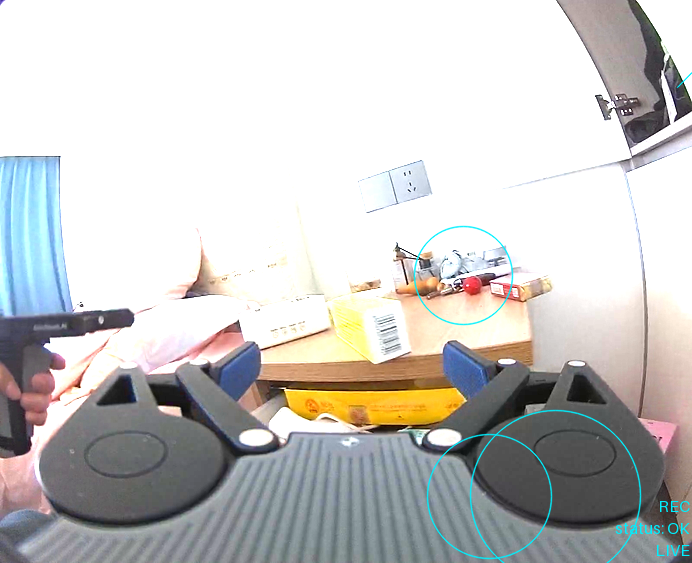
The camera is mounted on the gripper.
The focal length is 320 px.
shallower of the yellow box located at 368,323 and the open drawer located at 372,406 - the yellow box
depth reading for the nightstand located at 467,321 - 35.3cm
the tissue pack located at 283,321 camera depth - 47.7cm
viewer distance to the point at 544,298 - 62.8cm
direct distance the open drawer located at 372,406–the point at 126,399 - 34.5cm
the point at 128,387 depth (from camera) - 6.7cm
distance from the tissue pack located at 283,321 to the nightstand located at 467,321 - 26.8cm
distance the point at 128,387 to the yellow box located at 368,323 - 23.6cm
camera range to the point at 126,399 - 6.5cm
